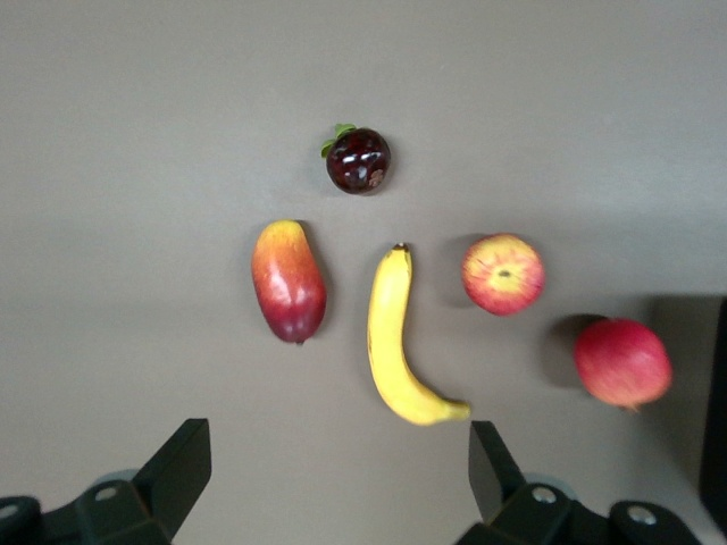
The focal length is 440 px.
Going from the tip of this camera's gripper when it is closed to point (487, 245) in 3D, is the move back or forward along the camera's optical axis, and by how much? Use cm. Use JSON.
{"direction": "forward", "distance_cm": 22.1}

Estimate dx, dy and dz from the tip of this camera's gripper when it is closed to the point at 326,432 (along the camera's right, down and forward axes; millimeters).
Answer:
(-35, 110, 326)

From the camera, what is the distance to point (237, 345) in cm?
48.6

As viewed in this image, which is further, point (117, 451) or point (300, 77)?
point (117, 451)

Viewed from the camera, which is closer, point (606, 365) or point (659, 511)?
point (659, 511)

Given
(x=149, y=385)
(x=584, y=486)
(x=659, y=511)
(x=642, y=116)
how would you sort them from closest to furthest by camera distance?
(x=659, y=511)
(x=642, y=116)
(x=584, y=486)
(x=149, y=385)

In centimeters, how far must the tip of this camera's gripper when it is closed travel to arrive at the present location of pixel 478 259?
25.7

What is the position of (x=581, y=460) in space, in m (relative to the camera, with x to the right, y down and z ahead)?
(0.227, 0.194, 0.463)

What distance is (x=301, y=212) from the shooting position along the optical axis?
45.6cm

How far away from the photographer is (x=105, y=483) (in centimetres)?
10.7

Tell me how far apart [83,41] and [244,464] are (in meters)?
0.489

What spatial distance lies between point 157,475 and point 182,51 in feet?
1.482

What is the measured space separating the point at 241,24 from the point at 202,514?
0.548 meters

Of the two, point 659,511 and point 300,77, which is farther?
point 300,77

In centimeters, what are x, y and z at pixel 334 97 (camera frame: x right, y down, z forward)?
(-3.2, -17.9, 43.4)

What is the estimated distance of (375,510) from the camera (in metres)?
0.498

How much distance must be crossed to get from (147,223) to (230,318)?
136mm

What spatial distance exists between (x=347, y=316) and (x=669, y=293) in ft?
1.057

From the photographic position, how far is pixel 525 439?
467mm

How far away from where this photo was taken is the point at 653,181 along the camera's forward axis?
415 mm

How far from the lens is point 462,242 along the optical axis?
0.444 meters

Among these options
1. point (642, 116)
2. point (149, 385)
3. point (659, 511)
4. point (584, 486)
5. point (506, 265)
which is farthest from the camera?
point (149, 385)

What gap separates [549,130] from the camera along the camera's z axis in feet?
1.372

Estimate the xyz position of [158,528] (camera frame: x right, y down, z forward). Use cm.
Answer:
(-4.1, 4.9, 8.5)

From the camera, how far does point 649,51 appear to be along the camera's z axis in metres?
0.399

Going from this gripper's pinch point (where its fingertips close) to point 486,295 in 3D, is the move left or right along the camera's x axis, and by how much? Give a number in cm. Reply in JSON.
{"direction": "right", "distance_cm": 11.6}

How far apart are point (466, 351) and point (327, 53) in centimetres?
33.0
